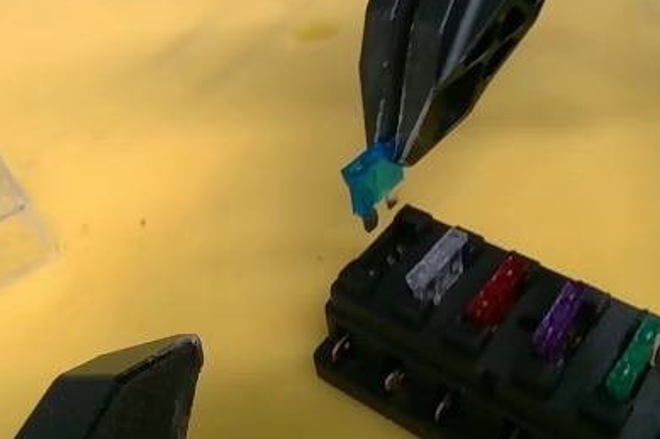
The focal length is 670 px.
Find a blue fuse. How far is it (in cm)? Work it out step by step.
Position in the image: (374, 173)
Endpoints: (351, 202), (401, 166)
Size in the image = √((401 - 351)² + (202 - 166)²) = 62 px
Actual size ≈ 1.4 cm
Depth = focal length · actual size / size in the image = 670 · 1.4 / 62 = 15.1 cm
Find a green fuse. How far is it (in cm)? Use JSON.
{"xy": [626, 372], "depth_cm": 14.0}
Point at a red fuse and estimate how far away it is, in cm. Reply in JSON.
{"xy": [491, 304], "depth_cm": 15.5}
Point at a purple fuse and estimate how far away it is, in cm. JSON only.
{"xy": [552, 338], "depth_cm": 14.7}
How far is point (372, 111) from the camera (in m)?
0.147
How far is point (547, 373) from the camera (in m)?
0.143
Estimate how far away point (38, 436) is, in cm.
6.7
